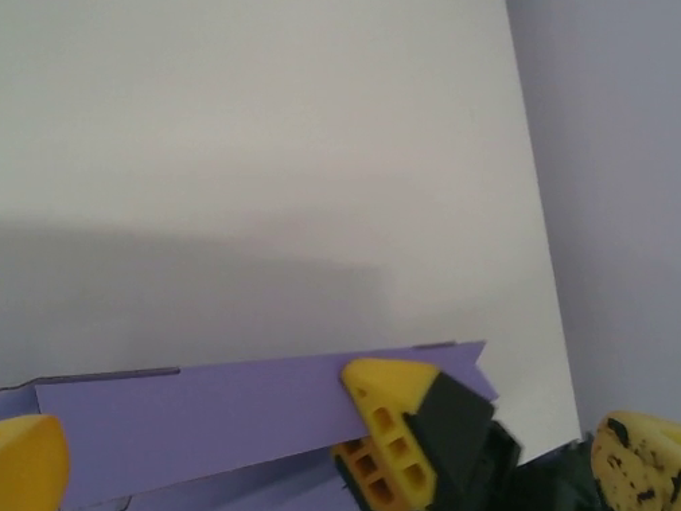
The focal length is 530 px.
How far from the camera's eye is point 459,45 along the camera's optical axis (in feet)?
1.853

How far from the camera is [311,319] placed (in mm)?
347

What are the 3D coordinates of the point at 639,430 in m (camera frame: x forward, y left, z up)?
(0.083, -0.046, -0.027)

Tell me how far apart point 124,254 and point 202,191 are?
0.060 meters

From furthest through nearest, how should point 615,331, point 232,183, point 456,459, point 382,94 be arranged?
point 615,331 → point 382,94 → point 232,183 → point 456,459

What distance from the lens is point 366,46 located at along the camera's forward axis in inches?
17.10

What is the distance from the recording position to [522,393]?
1.864ft

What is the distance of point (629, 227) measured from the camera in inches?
25.70

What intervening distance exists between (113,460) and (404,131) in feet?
1.222

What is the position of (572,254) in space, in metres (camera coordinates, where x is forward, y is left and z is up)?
(0.697, -0.302, 0.001)

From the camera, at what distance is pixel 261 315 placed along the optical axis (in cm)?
31.5

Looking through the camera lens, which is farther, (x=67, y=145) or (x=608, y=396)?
(x=608, y=396)

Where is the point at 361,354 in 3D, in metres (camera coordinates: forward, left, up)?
(0.259, -0.010, -0.048)

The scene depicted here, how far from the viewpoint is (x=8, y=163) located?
22.0 centimetres

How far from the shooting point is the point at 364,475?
233 mm

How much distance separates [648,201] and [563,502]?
54.3cm

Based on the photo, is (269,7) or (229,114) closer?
(229,114)

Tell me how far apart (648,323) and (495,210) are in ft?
0.825

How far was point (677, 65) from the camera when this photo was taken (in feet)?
2.012

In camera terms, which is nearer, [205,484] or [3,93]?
[3,93]

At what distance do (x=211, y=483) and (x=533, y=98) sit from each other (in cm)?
64.4

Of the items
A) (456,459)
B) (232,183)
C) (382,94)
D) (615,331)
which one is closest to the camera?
(456,459)

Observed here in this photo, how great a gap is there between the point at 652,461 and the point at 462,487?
139 millimetres
